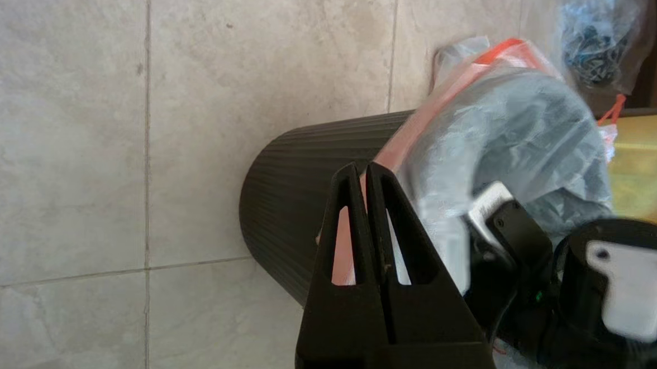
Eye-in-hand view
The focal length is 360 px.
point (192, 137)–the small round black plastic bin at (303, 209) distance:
17.0cm
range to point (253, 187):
38.1cm
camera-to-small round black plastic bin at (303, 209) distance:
28.5cm
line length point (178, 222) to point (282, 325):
19.3cm
